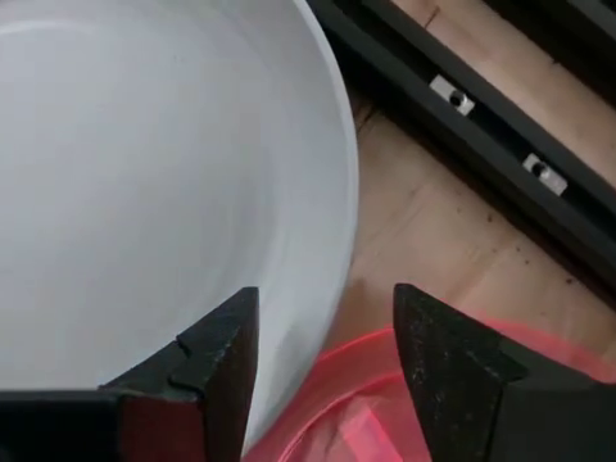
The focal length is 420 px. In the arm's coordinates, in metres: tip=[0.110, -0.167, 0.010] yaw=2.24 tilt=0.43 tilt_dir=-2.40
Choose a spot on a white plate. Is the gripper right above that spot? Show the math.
White plate: pixel (114, 162)
Going straight down, the gripper lands at: (326, 300)
Error right in the picture ~ -0.068 m
Error up in the picture ~ 0.044 m
Picture right, in the arm's axes = (cos(yaw), sin(yaw)) = (cos(2.24), sin(2.24)) = (-0.620, 0.784)
Picture up, in the arm's axes = (-sin(yaw), cos(yaw)) = (-0.784, -0.620)
Move = error right * picture right + error up * picture up = -0.068 * (-0.620, 0.784) + 0.044 * (-0.784, -0.620) = (0.008, -0.081) m
Target = tip + move = (0.110, -0.167) + (0.008, -0.081) = (0.118, -0.248) m
Distance to move = sqrt(0.008**2 + (-0.081)**2) = 0.081 m
Lined up (within 0.02 m)? 0.081 >= 0.02, so no
